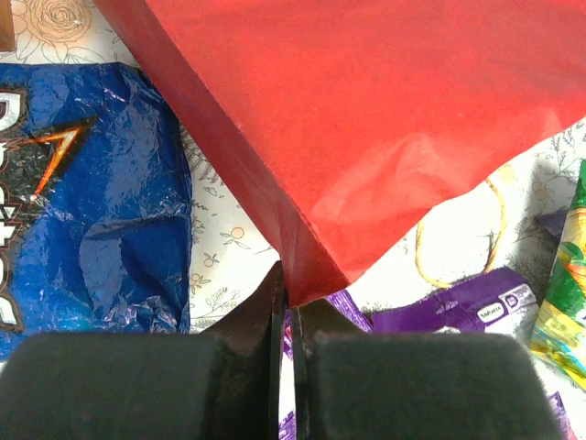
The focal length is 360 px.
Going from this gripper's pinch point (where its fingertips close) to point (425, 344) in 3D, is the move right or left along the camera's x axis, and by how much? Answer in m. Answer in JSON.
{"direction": "right", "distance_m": 0.016}

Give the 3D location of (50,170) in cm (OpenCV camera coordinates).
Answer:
(-14.1, -3.2, 20.2)

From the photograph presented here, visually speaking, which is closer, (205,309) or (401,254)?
(205,309)

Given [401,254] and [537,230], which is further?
[537,230]

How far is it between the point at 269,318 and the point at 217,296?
157 millimetres

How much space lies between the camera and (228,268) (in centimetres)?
24.0

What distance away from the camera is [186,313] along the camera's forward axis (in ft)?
0.698

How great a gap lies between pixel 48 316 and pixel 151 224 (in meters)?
0.072

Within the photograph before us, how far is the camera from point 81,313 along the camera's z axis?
0.628 feet

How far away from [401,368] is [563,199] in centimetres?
36.4

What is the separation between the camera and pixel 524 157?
1.014 ft

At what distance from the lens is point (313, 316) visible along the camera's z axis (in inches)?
3.50

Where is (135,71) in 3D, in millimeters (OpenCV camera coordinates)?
(-106, -102, 234)

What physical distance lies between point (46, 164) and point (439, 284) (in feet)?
0.908

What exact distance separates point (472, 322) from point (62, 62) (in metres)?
0.327

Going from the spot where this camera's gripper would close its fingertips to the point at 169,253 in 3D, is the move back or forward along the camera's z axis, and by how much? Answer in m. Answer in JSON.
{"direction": "forward", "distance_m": 0.068}

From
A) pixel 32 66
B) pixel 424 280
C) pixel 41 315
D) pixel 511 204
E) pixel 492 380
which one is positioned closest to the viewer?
pixel 492 380

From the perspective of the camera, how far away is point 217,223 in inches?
9.51

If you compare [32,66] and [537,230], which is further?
[537,230]

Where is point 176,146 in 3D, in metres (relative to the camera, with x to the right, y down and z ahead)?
(-0.078, -0.052, 0.232)

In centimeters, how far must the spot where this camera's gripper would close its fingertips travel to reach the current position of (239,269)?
9.9

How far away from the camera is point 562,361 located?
24.4 centimetres

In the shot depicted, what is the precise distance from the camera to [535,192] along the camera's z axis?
1.006 ft

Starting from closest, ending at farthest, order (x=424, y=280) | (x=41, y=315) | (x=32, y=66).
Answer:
(x=41, y=315), (x=32, y=66), (x=424, y=280)

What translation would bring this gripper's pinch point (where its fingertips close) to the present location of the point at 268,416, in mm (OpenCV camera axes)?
(-1, 18, -82)

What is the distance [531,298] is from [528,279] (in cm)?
2.7

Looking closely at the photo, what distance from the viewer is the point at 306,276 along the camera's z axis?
9.2 centimetres
